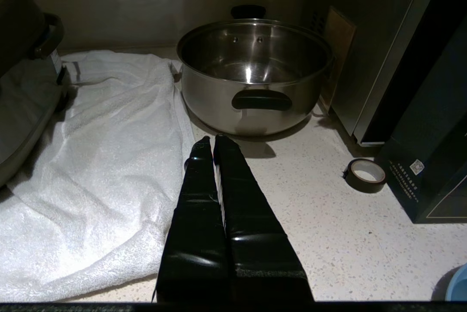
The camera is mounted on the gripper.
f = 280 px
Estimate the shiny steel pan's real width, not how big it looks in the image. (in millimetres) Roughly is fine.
213 mm
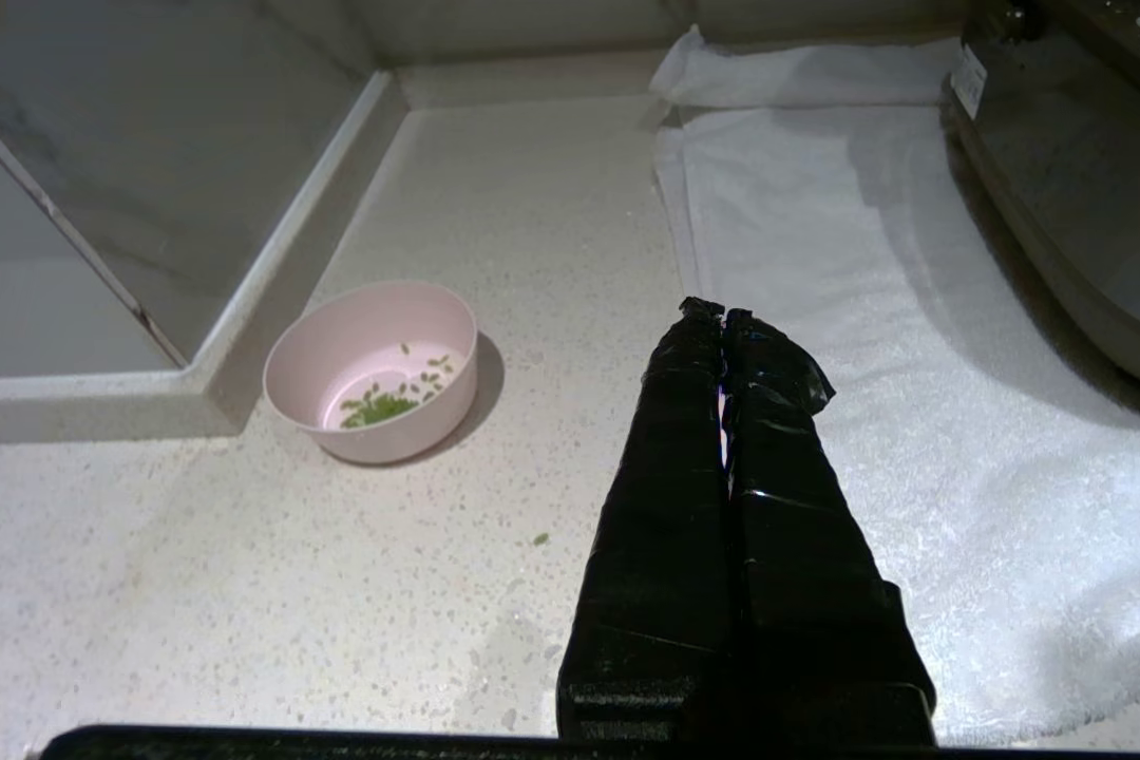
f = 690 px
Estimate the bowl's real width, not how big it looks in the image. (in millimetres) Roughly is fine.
116 mm
